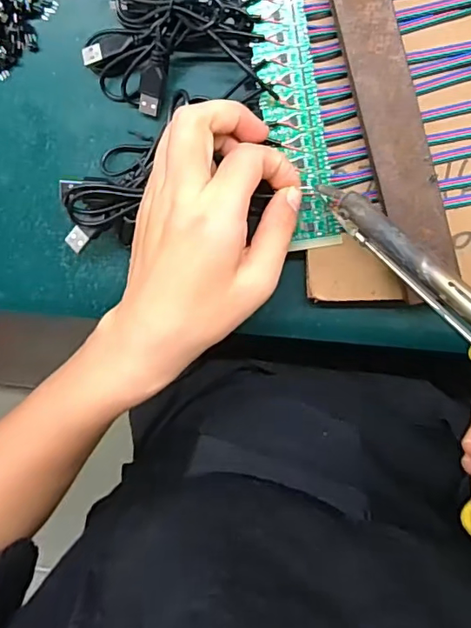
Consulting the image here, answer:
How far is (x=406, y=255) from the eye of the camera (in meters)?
0.23

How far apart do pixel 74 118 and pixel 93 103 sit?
1.6 cm

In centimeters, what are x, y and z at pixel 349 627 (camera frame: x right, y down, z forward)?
(4.5, 11.3, 23.2)

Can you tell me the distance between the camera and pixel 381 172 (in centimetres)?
25.8

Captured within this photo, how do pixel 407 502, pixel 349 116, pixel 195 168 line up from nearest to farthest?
pixel 195 168 → pixel 349 116 → pixel 407 502

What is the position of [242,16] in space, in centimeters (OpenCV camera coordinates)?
(0.4, -16.4, 25.8)

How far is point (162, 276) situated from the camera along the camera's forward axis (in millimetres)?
251

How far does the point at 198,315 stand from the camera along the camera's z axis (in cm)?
25.3

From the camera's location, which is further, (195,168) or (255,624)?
(195,168)

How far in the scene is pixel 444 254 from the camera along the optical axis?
26.5cm

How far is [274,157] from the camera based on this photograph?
259 millimetres

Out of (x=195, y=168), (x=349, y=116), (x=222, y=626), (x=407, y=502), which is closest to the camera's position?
(x=222, y=626)

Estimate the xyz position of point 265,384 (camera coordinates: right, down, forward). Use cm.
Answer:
(2.5, 4.6, 42.8)

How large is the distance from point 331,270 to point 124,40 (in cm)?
18.2

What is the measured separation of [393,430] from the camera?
39.1 centimetres

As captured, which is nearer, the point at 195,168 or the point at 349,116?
the point at 195,168

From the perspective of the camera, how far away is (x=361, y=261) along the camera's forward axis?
0.957 feet

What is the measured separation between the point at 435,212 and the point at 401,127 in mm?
47

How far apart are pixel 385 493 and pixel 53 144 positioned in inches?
11.44

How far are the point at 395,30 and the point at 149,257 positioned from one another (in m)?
0.17

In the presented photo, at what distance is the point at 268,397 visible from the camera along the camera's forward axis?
418 mm

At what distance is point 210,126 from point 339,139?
3.02 inches
